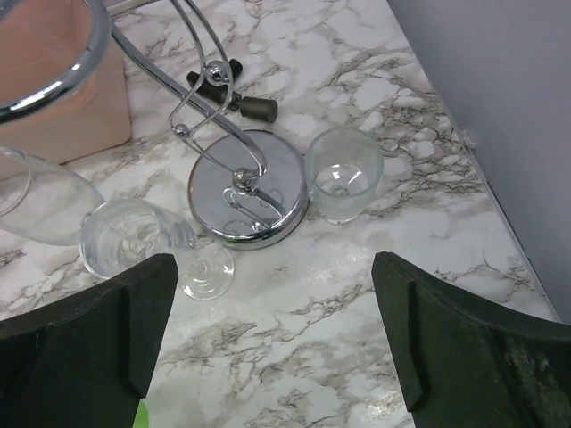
Operator: depth from camera for the point at <509, 77>
Measure in cm. Just the number.
Robot: 34.0
Operator: Is it the case that the point at <257, 101> is closer to the camera than the point at <322, 142>?
Robot: No
Operator: What is the depth value of the point at <41, 154> in cm? Just the number.
Robot: 42.5
Operator: What's the z-distance of the point at <296, 313> from the camera in cm? Just the number.
Robot: 38.3
Operator: How far off is the point at <541, 147> from whoever took this picture in cm? Just the number.
Robot: 33.0
